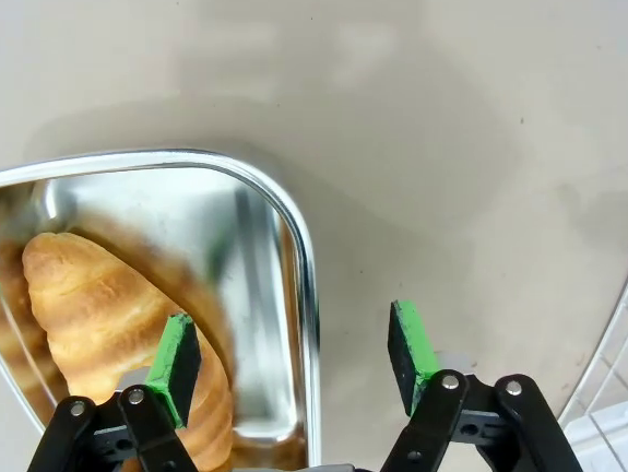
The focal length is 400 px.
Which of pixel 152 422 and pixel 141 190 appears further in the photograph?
pixel 141 190

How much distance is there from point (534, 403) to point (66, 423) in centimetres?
12.0

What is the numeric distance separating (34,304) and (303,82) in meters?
0.141

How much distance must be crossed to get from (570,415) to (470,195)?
0.182 metres

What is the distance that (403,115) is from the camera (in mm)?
133

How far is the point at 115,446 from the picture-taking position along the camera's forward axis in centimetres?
8.6

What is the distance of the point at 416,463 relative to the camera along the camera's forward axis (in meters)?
0.071

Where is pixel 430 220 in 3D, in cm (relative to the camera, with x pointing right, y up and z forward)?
(4.5, 0.6, 14.8)

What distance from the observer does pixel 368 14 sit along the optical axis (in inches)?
4.71

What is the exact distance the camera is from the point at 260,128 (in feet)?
0.439

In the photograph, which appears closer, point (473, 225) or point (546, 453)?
point (546, 453)

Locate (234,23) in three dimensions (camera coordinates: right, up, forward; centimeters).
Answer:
(-2.7, 7.2, 11.9)

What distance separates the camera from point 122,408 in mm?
87

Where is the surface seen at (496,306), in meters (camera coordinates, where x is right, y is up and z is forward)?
(0.083, -0.032, 0.165)

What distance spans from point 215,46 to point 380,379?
159mm

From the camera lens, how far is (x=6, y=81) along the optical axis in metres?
0.121

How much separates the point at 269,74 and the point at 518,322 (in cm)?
15.4

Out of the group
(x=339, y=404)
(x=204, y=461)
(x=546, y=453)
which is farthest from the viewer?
(x=339, y=404)

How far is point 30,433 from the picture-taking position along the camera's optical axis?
21.4cm

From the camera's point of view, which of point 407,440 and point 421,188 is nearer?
point 407,440

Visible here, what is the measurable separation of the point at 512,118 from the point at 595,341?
141 millimetres

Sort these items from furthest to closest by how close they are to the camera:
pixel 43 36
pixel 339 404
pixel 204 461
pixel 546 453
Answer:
1. pixel 339 404
2. pixel 204 461
3. pixel 43 36
4. pixel 546 453

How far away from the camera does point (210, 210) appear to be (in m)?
0.142
